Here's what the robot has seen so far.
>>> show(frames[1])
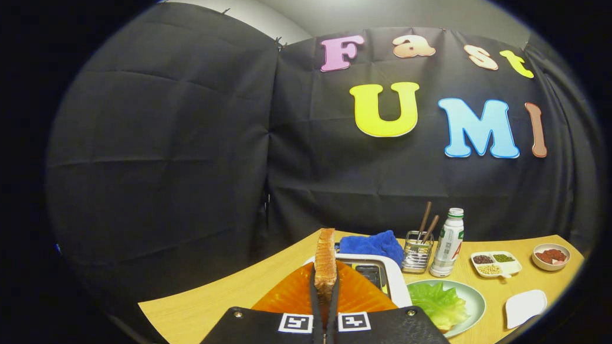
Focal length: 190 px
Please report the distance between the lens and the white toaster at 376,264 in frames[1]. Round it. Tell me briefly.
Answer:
About 0.20m from the camera.
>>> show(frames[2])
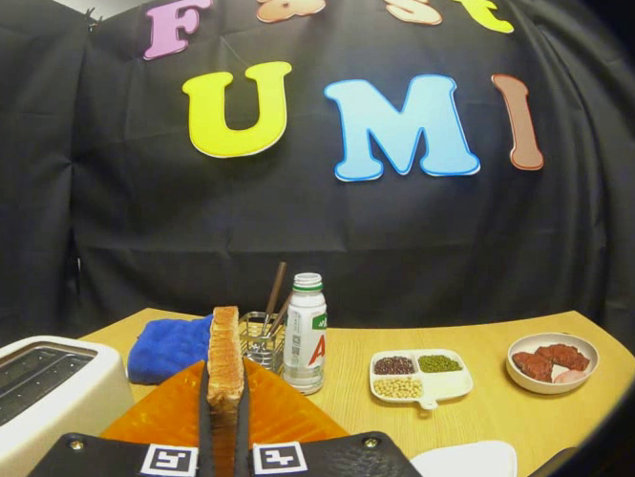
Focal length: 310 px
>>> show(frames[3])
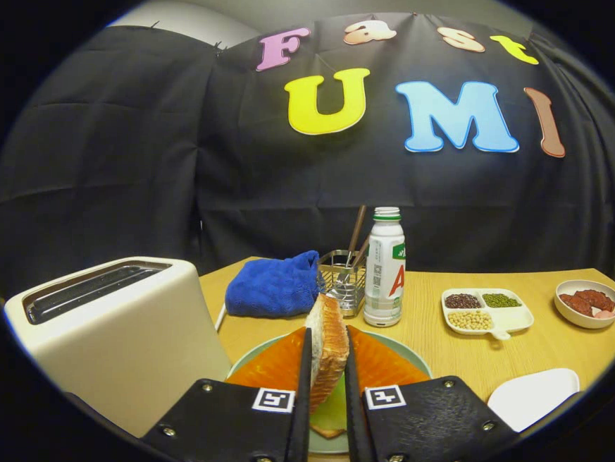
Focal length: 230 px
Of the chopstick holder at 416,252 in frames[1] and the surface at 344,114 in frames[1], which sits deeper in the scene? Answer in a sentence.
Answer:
It's the surface at 344,114 in frames[1].
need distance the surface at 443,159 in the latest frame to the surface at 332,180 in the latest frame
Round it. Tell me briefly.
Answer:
Somewhere around 0.33m.
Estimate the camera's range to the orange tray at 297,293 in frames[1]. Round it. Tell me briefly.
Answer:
Approximately 0.09m.
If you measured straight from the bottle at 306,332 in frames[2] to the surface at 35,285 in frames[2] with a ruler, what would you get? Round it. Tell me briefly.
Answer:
~0.88m
